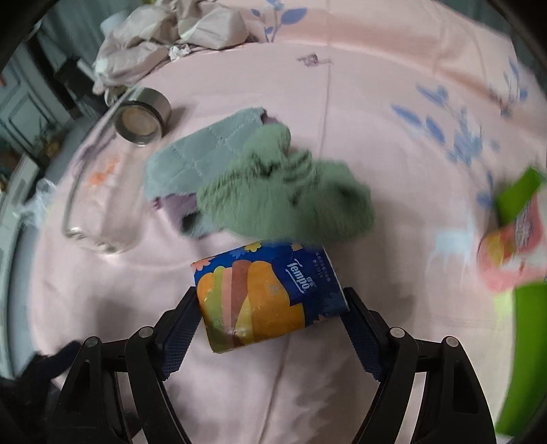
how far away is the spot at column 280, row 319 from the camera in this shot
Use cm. 9.4
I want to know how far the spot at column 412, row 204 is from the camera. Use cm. 13.9
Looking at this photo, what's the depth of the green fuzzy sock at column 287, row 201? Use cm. 10.1
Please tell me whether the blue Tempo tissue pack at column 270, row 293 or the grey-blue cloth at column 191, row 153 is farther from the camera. grey-blue cloth
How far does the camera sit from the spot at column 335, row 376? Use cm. 10.3
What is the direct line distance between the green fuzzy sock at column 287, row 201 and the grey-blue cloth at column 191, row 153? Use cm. 10.4
